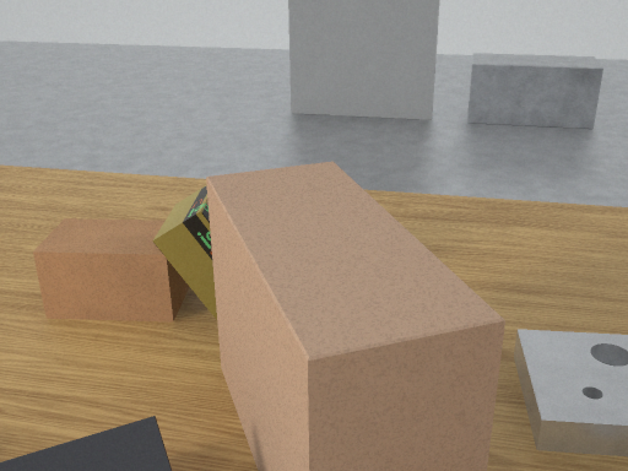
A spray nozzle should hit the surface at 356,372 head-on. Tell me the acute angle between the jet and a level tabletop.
0°
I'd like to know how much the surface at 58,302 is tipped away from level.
90°
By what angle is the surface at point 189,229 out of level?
90°
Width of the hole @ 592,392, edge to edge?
1.0 cm
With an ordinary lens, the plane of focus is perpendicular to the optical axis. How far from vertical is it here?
25°
